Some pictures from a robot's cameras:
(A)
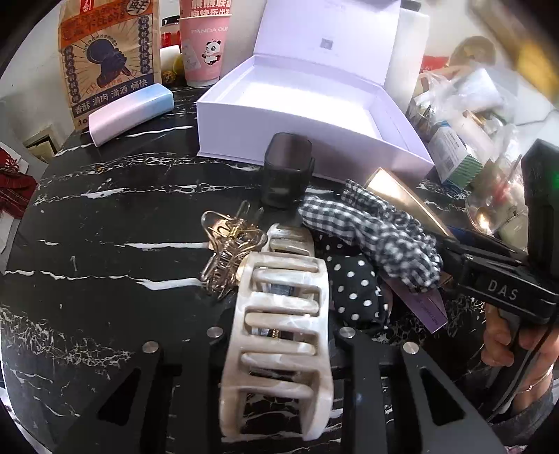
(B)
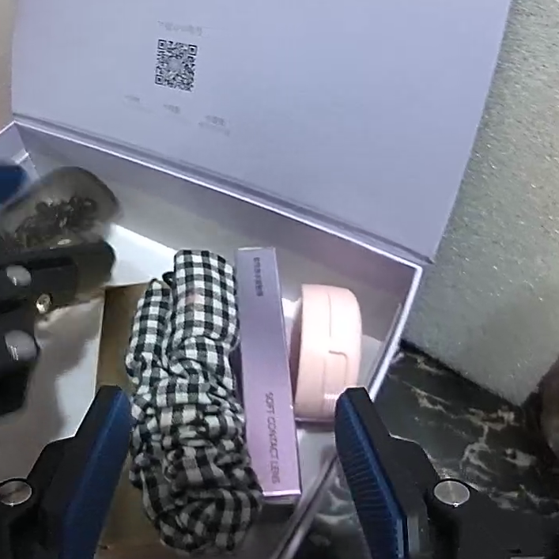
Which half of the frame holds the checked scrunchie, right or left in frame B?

left

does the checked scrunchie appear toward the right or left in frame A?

right

